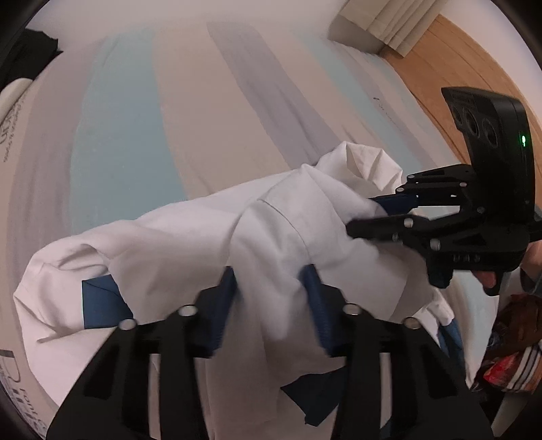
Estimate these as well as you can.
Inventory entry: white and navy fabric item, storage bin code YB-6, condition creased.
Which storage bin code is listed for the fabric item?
The storage bin code listed is YB-6.
Quick check: how far is the white garment at (210,237) from the spot at pixel (437,246) (millimetres)? A rough figure will do. Say it as you would aloud.
one hundred sixty-nine millimetres
From where this photo was taken, how far away is the spot at pixel (389,211) (millimetres)? A rough figure will do. Say it as you would aloud.
one hundred sixty-four millimetres
Estimate how far the spot at pixel (202,143) lies from the spot at pixel (299,88) in the physical scene. Answer in millimetres. A rough figure will do. Say it as you would aloud.
two hundred sixty-four millimetres
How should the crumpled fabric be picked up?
Pinch a raised fold gently and lift slowly, so the fabric doesn't slip or get pulled hard.
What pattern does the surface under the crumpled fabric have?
It has wide, muted stripes in pale blue, grey and beige tones.
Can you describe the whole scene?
A crumpled white fabric item with dark blue areas lies on a striped surface. A black gripper reaches in from the right and is at the fabric, while blurry dark gripper fingers show at the bottom. A patch of brown wood-look floor is visible at the upper right.
camera to the spot at pixel (437,246) distance pls
Answer in millimetres. A rough figure will do. Say it as you would aloud.
one hundred nine millimetres
